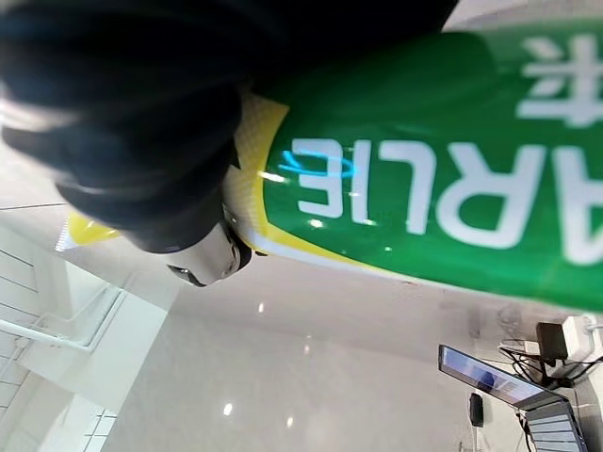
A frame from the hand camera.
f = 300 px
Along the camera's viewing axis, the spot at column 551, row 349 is 65 cm out.
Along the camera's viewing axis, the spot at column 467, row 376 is 80 cm out.
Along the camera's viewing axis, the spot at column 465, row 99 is 7 cm out.
